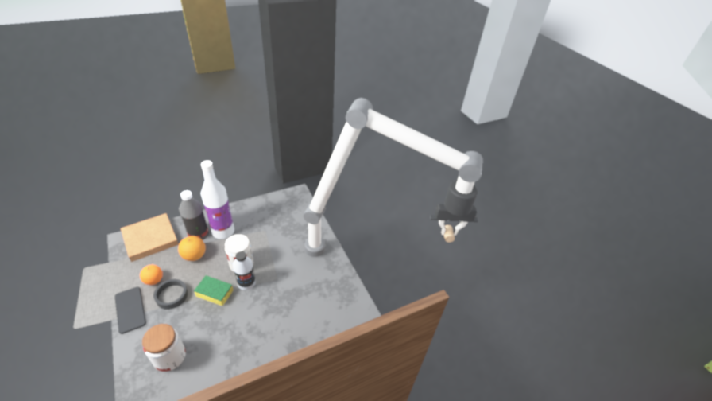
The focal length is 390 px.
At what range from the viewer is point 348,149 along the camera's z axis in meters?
1.010

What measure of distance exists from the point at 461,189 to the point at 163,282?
3.020 ft

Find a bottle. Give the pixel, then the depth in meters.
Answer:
(216, 204), 1.251 meters

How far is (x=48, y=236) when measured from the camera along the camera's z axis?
2.112 meters

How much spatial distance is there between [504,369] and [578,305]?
1.923 ft

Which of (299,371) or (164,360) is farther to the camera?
(164,360)

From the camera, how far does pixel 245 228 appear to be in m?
1.404

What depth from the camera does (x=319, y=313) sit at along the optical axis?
3.862 ft

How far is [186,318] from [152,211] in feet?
4.526

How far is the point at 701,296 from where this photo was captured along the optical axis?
6.898 feet

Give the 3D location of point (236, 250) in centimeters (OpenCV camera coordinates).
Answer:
(-36.5, 15.1, 119.3)

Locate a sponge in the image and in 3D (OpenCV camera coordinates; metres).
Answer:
[214,290], at (-0.426, 0.271, 1.175)

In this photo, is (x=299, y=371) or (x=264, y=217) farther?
(x=264, y=217)

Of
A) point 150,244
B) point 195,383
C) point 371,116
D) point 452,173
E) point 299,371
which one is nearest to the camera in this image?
point 299,371

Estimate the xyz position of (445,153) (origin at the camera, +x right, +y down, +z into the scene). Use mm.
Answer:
(213, -111, 931)

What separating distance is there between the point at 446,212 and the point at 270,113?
1590 mm

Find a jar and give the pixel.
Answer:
(164, 347)

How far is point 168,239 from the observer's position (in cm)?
130.9

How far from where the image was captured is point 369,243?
7.284ft

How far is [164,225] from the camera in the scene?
1.354 m
